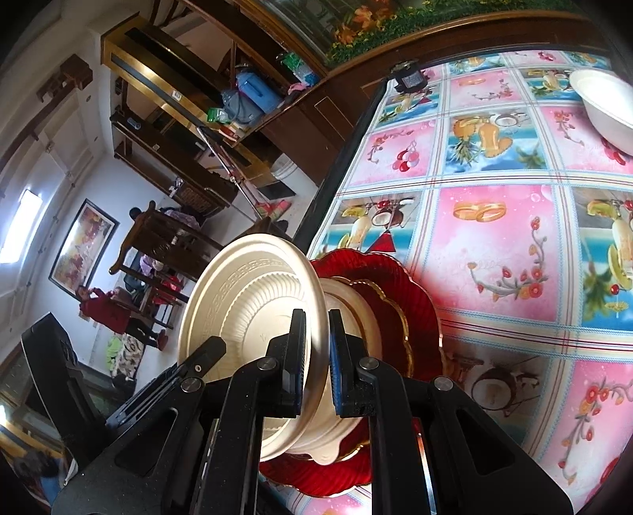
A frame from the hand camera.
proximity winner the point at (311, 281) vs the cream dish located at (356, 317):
The point at (311, 281).
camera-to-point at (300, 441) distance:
11.8 cm.
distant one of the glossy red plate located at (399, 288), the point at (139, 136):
The point at (139, 136).
